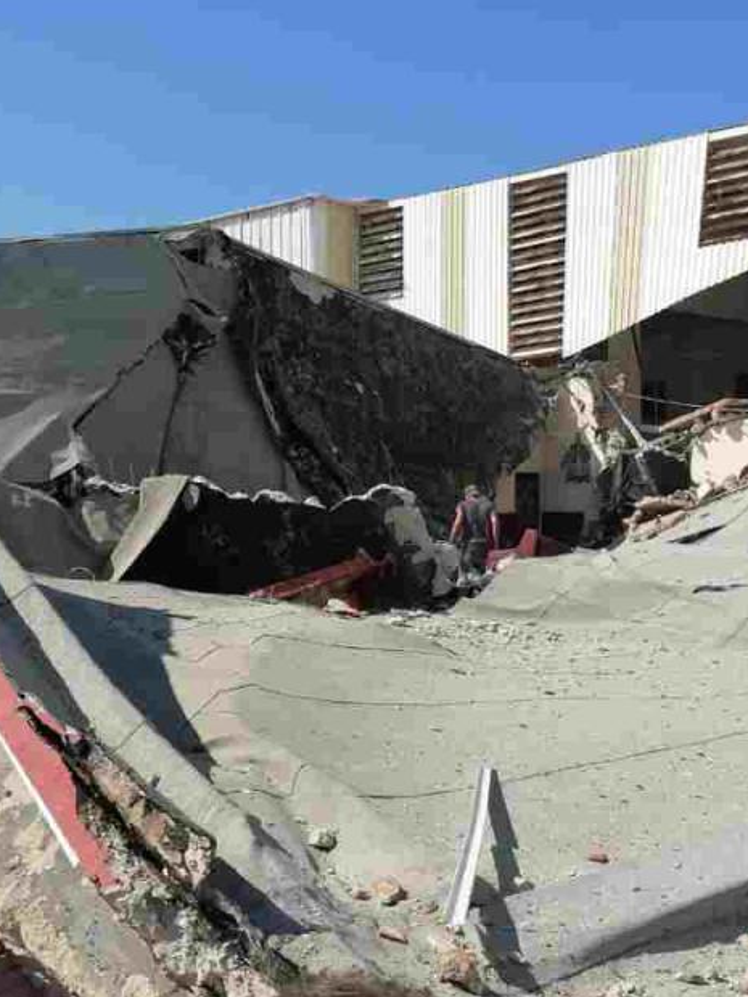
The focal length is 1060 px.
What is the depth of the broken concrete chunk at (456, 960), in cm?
220.7
